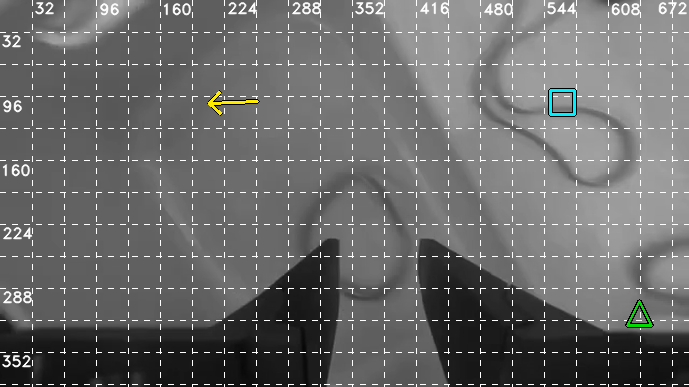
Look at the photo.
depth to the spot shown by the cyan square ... 16 centimetres
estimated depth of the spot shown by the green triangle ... 18 centimetres
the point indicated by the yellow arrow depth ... 16 centimetres
